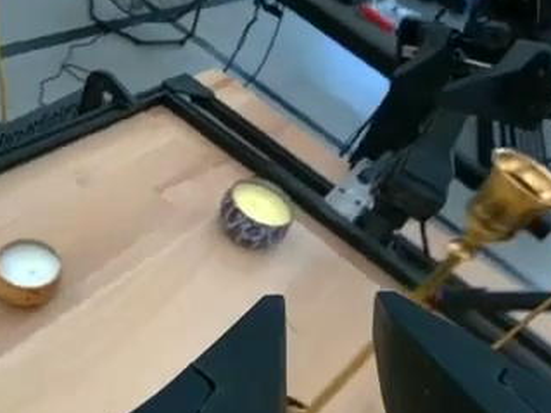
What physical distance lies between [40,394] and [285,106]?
2499mm

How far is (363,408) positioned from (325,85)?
2777 millimetres

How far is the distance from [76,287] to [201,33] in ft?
8.552

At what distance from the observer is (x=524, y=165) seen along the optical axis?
0.724 ft

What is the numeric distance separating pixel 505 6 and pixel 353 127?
8.072ft

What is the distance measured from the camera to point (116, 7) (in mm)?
2765

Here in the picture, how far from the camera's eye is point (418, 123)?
101.5 cm

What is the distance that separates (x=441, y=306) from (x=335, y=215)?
0.621ft

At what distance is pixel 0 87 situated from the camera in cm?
193.5

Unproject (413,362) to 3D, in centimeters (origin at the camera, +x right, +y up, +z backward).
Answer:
(2.1, -2.3, -8.3)

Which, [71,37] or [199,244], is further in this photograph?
[71,37]

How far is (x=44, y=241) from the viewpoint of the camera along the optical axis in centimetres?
57.7

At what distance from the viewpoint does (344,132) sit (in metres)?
2.768

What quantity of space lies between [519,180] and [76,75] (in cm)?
231.1

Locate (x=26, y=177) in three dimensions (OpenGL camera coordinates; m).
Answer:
(-0.280, 0.033, -0.628)

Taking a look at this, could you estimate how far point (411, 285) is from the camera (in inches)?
29.77

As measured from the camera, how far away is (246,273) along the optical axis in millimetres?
457

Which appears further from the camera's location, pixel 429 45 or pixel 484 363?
pixel 429 45

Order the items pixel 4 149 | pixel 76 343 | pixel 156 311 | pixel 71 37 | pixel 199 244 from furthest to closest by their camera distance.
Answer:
pixel 71 37 > pixel 4 149 > pixel 199 244 > pixel 156 311 > pixel 76 343

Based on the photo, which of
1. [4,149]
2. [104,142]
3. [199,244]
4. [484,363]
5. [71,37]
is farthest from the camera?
[71,37]

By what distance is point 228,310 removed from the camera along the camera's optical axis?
1.385 feet

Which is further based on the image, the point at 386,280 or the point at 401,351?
the point at 386,280

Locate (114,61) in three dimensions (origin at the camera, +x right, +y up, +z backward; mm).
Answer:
(-705, 636, -2457)
